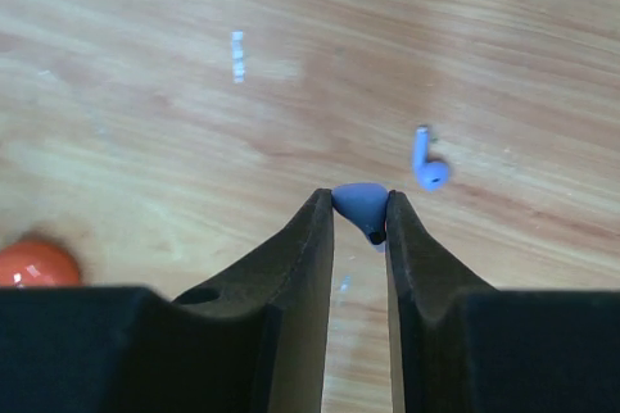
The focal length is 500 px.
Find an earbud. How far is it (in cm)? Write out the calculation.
Location: (430, 173)
Opposite edges: (415, 139), (439, 186)
Apparent size = √((439 − 415)² + (186 − 139)²) = 53 px
Physical size ≈ 2.7 cm
Distance from the camera = focal length × physical size / apparent size = 500 × 2.7 / 53 = 25.5 cm
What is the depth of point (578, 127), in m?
0.253
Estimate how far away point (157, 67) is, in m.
0.254
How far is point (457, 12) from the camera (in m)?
0.236
